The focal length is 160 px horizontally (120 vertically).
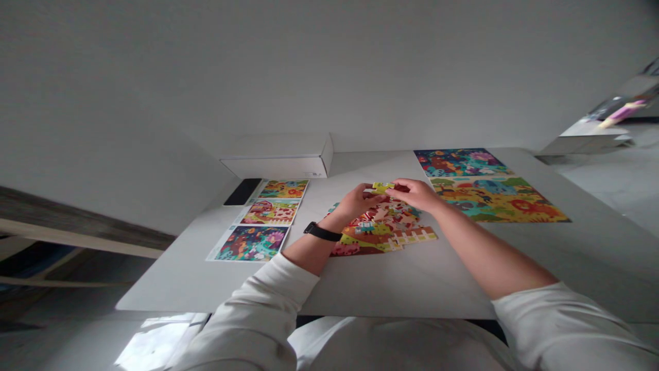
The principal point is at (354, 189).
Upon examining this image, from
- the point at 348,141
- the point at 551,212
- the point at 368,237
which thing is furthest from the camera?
the point at 348,141

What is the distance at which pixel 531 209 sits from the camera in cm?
48.6

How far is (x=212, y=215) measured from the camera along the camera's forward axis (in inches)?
20.39

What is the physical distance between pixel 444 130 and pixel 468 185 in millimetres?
398

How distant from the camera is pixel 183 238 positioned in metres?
0.47

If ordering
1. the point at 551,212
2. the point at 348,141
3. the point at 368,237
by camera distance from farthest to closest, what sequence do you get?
the point at 348,141, the point at 551,212, the point at 368,237

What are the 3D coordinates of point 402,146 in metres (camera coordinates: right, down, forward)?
(0.222, -0.266, 0.749)

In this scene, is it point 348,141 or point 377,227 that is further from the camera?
point 348,141

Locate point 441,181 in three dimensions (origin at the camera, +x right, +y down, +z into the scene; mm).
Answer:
(313, -44, 583)

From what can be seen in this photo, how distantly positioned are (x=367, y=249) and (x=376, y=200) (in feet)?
0.54

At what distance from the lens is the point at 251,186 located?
0.59 metres

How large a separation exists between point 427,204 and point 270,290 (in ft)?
1.17

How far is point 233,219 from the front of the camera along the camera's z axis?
19.73 inches

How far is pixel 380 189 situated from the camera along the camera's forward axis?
1.337ft

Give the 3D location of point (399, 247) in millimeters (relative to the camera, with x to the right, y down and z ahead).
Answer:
(112, 186, 403)

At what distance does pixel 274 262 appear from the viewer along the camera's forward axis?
0.30 metres

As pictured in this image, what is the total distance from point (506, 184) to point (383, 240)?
51.5cm

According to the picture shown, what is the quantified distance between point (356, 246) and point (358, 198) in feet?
0.54

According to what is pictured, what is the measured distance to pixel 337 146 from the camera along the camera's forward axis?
29.40 inches

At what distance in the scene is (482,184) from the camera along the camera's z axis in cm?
56.1

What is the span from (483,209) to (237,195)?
800mm
